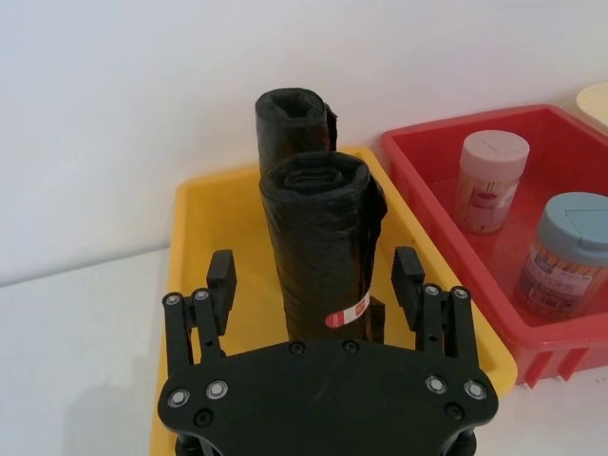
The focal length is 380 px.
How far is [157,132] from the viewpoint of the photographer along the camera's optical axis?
0.322 m

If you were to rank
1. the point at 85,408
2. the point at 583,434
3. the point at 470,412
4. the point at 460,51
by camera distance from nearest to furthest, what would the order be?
the point at 470,412
the point at 583,434
the point at 85,408
the point at 460,51

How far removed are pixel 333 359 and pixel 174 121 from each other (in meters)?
0.274

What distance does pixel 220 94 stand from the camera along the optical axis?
31.4 cm

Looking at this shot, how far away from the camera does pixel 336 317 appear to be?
18.8cm

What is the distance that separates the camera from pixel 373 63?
1.069 feet

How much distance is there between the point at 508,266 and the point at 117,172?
35.8 cm

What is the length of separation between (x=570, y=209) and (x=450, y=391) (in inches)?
8.13

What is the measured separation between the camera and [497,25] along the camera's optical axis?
34.0 cm

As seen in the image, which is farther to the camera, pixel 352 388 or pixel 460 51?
pixel 460 51

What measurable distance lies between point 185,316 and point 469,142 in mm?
284

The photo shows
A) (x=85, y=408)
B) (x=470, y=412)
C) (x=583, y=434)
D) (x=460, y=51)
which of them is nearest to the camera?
(x=470, y=412)

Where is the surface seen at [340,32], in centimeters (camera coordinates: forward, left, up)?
(30.3, -3.1, 16.0)

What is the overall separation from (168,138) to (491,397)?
12.20 inches

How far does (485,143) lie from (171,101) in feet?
0.881

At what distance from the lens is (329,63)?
31.6 cm

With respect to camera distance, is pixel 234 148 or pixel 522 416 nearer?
pixel 522 416

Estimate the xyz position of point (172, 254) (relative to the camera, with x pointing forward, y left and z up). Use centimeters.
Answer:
(28.7, 10.0, -1.9)

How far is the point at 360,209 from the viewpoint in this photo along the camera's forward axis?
0.153 meters

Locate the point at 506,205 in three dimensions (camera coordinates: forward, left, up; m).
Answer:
(0.336, -0.184, 0.022)

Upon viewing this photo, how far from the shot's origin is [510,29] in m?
0.347

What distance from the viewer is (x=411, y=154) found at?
0.385 m

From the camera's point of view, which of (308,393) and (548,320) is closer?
(308,393)
